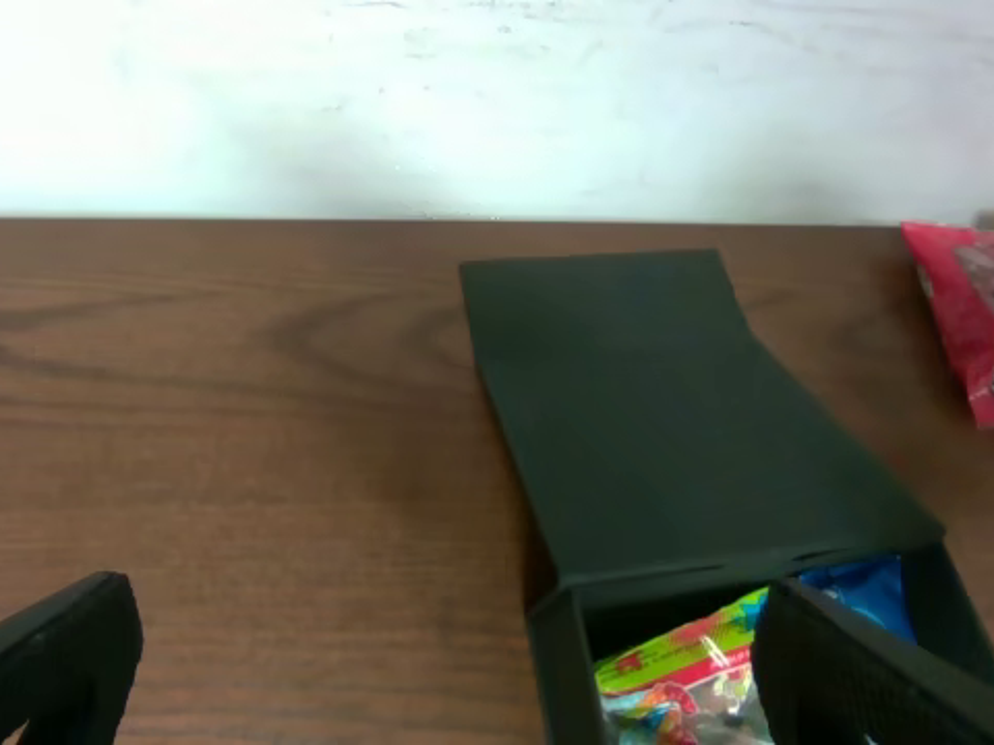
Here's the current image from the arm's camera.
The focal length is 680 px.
Query: A mislabeled point sits on the blue packet at (862, 582) although it was supposed to mark the lid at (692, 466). Is the mistake an offset to the right or left?
Result: Right
Query: If I tell someone standing where the camera is to look right of the blue packet at (862, 582) to find the lid, is that correct advice?
Result: No
Query: Suppose the wrist-camera picture is spun 180 degrees. Of the lid or the blue packet at (862, 582), which ends up closer to the image's top?
Result: The blue packet
